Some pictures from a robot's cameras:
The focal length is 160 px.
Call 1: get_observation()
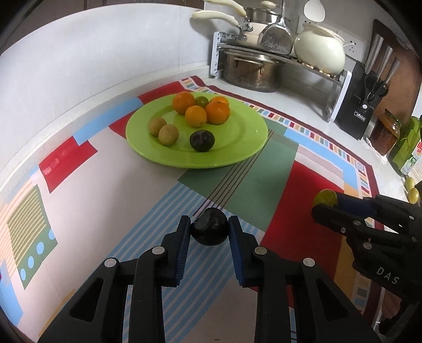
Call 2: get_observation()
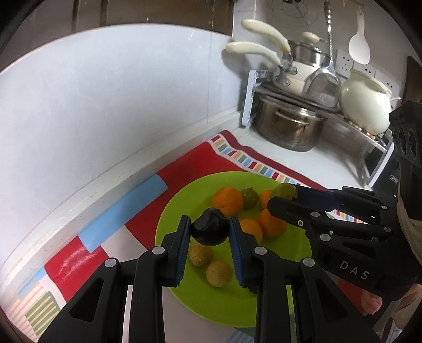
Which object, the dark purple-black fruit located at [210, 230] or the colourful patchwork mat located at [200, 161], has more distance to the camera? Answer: colourful patchwork mat
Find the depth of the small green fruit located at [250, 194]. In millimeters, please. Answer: 218
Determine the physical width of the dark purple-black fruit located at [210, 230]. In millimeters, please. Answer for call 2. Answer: 27
